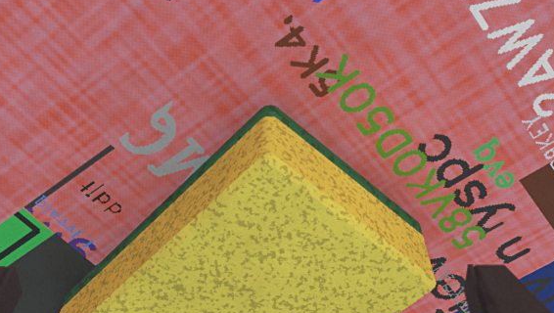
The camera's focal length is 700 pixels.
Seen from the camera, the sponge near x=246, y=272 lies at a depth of 8.3 inches.
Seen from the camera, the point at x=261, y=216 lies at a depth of 7.8 inches.
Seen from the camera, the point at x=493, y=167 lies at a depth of 8.9 inches.
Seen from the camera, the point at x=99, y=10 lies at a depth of 7.8 inches.
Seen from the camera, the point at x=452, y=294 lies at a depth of 10.2 inches.
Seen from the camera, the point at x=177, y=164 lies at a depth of 8.9 inches.
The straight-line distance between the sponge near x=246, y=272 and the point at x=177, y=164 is 1.7 inches.
